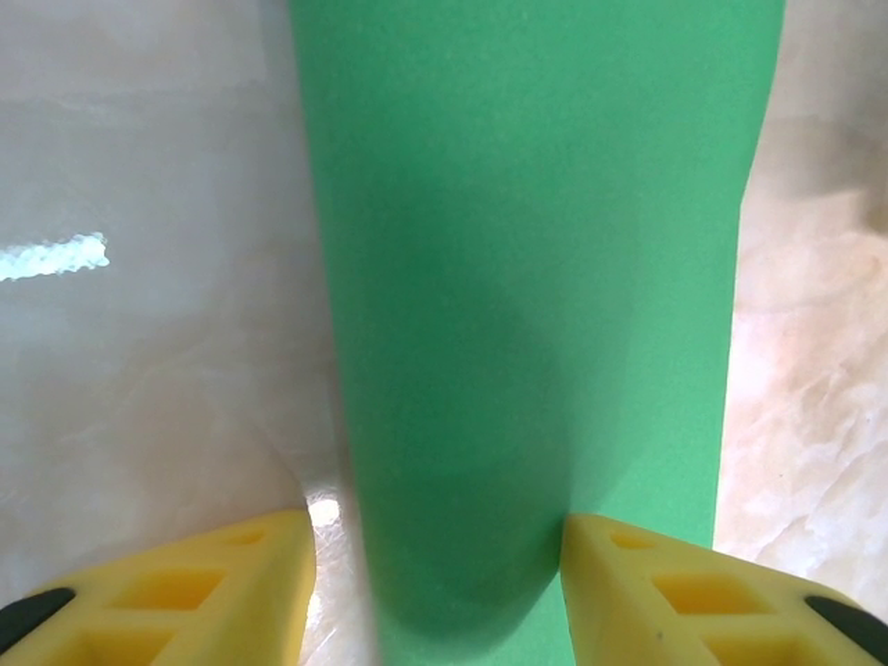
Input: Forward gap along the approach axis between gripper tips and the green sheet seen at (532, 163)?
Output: 0.017 m
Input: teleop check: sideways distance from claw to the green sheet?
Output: Right: 0.014 m
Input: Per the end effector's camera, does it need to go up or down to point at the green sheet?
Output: Up
